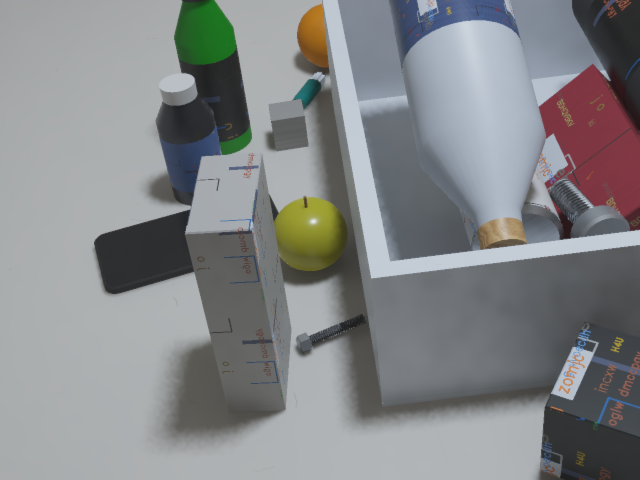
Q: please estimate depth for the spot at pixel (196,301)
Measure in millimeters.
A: 763
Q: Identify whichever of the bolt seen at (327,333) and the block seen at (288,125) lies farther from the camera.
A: block
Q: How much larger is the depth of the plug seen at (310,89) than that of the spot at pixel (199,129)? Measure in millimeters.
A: 154
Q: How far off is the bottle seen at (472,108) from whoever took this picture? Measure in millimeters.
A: 630
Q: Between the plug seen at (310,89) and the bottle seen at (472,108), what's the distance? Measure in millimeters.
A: 359
